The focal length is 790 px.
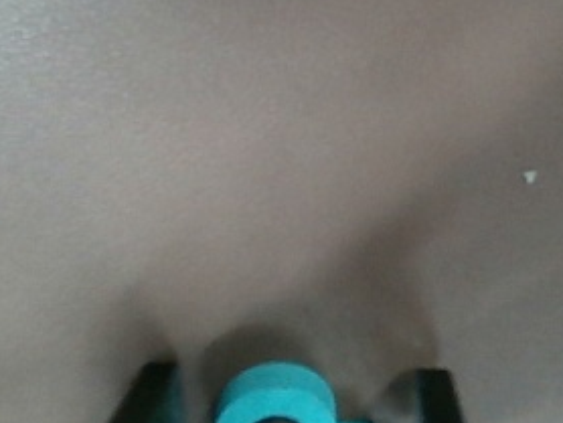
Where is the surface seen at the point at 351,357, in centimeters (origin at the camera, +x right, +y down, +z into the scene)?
(1.4, 2.9, 15.8)

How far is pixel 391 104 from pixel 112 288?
63 millimetres

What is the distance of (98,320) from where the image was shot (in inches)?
6.18

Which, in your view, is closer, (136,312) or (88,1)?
(88,1)

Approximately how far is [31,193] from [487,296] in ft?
0.289

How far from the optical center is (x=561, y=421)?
16.2 centimetres

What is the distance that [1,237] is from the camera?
15.1 cm

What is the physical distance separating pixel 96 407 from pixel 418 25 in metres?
0.098

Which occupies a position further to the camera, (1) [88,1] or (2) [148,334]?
(2) [148,334]

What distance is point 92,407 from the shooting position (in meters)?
0.164

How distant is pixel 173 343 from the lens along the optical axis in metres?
0.158

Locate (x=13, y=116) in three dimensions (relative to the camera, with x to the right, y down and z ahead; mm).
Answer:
(-47, -17, 143)

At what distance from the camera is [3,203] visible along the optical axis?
14.9 centimetres

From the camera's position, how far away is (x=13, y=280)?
155mm

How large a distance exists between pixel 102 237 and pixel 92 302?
14 millimetres

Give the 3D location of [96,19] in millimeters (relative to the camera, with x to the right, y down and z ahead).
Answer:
(-32, -33, 136)

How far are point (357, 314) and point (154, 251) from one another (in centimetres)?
4.1

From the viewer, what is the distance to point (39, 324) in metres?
0.158

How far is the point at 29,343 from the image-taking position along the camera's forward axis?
159 millimetres

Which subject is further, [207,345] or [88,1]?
[207,345]

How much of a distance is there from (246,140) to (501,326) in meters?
0.062
